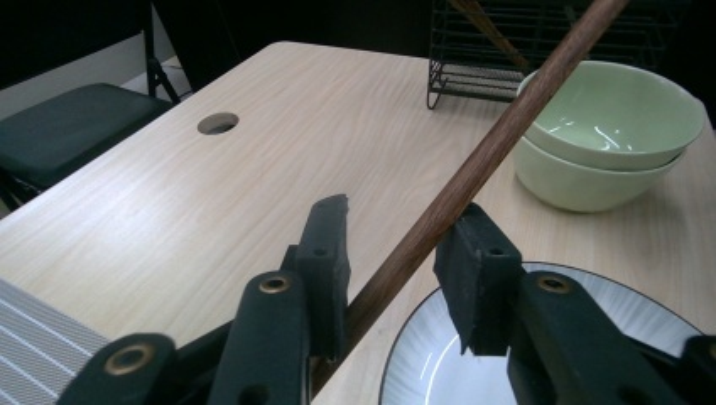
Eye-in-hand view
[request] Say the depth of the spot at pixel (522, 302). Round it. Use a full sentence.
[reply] The spot at pixel (522, 302) appears at a camera distance of 0.07 metres.
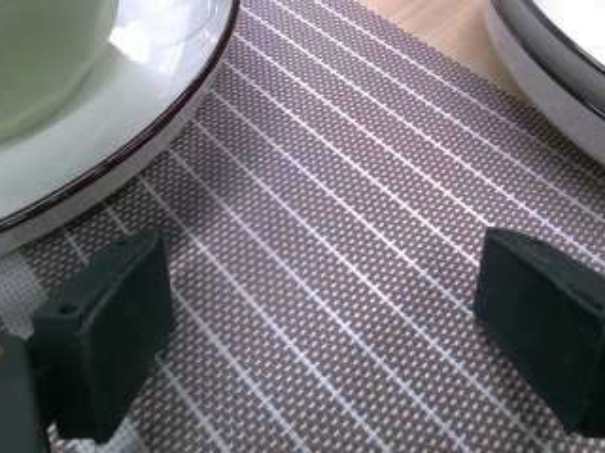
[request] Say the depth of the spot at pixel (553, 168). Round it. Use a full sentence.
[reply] The spot at pixel (553, 168) appears at a camera distance of 0.13 metres.
